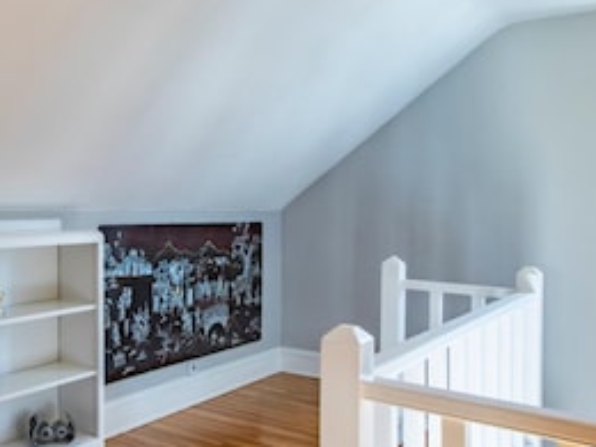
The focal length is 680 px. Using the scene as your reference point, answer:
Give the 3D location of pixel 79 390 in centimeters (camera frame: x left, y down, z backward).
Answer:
(106, 81, -316)

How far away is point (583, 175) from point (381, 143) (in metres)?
1.16

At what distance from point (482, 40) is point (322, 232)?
158 cm

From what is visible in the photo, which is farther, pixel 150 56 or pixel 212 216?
pixel 212 216

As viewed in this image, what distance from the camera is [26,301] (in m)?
3.10

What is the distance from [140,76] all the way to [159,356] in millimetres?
1896

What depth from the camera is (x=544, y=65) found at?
4218 millimetres

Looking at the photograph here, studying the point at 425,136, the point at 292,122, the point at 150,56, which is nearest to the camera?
the point at 150,56

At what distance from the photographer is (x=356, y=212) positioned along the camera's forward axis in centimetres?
482

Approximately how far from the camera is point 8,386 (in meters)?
2.78

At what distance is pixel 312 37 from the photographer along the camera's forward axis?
319 centimetres

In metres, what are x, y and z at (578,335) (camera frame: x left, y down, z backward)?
(-1.47, 0.61, -4.16)

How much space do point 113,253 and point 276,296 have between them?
1.76 metres

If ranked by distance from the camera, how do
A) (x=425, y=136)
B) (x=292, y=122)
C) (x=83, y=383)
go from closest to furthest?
(x=83, y=383), (x=292, y=122), (x=425, y=136)

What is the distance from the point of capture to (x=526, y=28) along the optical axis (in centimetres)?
425

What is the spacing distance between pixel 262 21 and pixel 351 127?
64.1 inches

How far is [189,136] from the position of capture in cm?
328

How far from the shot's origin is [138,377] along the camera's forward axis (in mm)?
3788

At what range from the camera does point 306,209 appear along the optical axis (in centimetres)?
503

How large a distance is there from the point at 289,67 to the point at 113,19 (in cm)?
120

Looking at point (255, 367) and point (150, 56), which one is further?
point (255, 367)

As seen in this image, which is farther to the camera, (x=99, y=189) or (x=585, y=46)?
(x=585, y=46)

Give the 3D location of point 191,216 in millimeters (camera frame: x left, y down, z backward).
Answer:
(679, -44, -4217)
